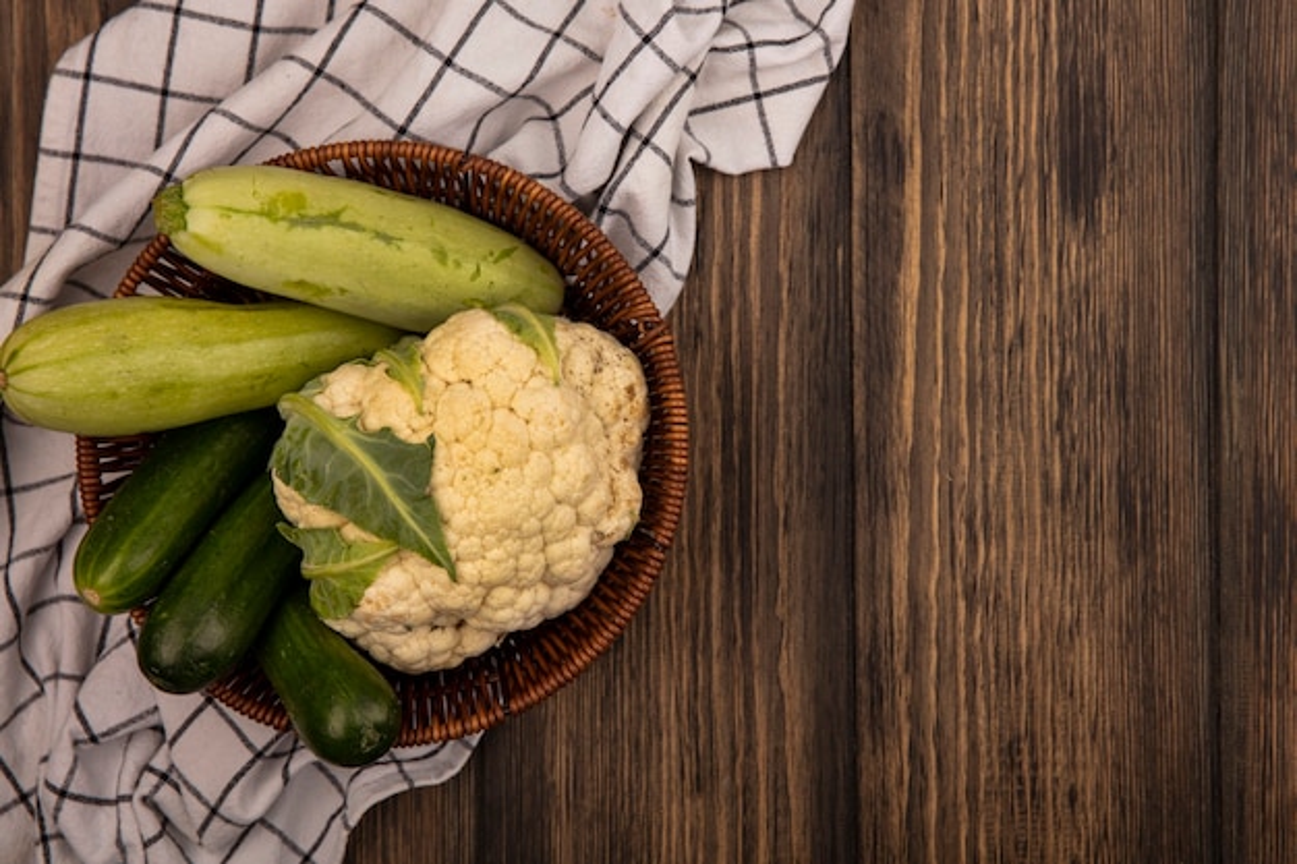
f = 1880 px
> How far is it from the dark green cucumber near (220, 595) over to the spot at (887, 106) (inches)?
The actual distance between the dark green cucumber near (220, 595) and the spot at (887, 106) is close to 18.0 in.
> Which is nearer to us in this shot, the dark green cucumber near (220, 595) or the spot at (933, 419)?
The nearer to the camera, of the dark green cucumber near (220, 595) and the spot at (933, 419), is the dark green cucumber near (220, 595).
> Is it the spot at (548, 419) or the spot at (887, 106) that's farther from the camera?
Checking the spot at (548, 419) against the spot at (887, 106), the farther from the camera turns out to be the spot at (887, 106).
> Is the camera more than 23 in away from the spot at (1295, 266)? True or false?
true
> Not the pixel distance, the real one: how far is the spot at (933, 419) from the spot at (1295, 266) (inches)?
The straight-line distance between the spot at (933, 419) and the spot at (1295, 266) is 8.9 in.
